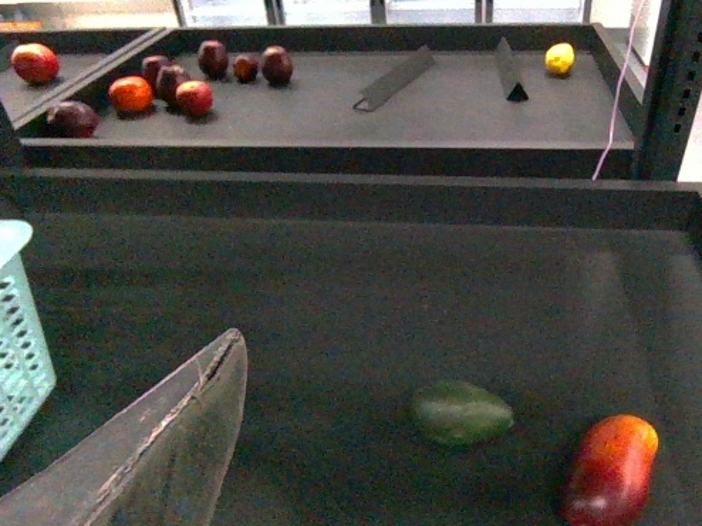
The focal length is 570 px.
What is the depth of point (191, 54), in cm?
156.0
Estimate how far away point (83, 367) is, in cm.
60.7
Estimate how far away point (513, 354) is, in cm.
62.8
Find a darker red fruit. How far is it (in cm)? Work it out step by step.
Location: (610, 472)
Endpoints: (572, 466), (650, 488)
Span in the image = √((650 − 572)² + (488 − 466)²) = 81 px
Physical span ≈ 6.3 cm
Distance from the camera = focal length × physical span / span in the image = 570 × 6.3 / 81 = 44.3 cm
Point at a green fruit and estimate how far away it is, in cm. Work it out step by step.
Location: (462, 414)
Endpoints: (412, 413), (513, 413)
Span in the image = 513 − 412 = 101 px
Physical span ≈ 9.4 cm
Distance from the camera = focal length × physical span / span in the image = 570 × 9.4 / 101 = 53.0 cm
